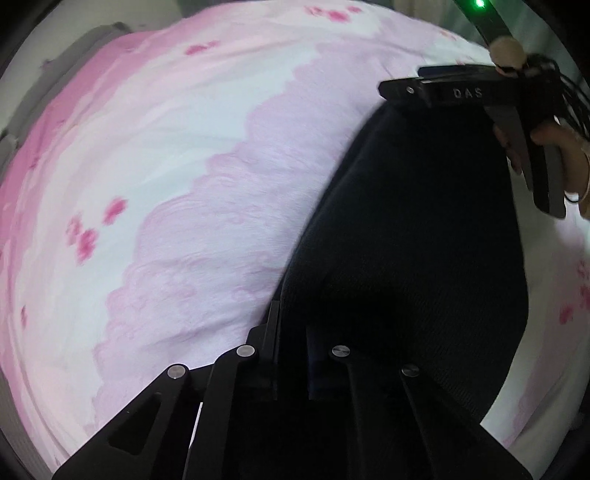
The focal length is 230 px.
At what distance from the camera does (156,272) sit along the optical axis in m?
0.156

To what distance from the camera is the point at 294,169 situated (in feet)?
0.615

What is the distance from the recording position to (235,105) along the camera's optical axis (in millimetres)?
212

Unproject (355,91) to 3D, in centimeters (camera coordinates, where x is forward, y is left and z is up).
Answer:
(21.3, -7.3, 18.6)

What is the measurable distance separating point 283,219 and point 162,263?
4.08 inches

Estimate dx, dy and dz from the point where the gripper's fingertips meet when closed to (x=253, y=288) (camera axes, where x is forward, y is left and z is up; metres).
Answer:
(0.024, 0.028, 0.007)

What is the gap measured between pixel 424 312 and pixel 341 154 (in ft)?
0.496

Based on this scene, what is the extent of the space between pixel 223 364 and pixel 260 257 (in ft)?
0.320

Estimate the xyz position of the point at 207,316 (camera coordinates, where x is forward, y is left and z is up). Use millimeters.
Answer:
(147, 62, -48)

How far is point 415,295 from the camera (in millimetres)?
115

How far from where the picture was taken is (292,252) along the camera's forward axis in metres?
0.162

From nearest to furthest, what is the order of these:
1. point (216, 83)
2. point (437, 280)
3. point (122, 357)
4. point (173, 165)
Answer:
point (437, 280), point (122, 357), point (173, 165), point (216, 83)

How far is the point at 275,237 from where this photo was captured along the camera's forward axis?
0.542ft

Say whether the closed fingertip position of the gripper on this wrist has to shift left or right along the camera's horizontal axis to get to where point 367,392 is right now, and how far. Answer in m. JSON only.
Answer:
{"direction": "right", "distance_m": 0.022}

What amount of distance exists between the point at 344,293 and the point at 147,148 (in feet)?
0.839

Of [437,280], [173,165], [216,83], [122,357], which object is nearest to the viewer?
[437,280]

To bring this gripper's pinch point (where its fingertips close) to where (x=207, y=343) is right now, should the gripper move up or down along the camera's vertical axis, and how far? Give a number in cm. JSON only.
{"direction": "down", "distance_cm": 3.3}

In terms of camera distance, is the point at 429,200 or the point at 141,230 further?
the point at 141,230

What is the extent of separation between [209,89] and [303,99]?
0.128m

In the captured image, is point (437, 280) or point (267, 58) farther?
point (267, 58)

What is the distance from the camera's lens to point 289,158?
192mm

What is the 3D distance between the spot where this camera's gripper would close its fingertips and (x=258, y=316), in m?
0.033

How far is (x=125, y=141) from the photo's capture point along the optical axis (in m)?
0.213

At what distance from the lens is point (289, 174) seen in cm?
18.6

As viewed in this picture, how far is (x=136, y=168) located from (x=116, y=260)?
0.343ft

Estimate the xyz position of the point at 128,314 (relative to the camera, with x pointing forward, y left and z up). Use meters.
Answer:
(0.148, 0.142, -0.056)

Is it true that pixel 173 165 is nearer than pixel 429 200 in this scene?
No
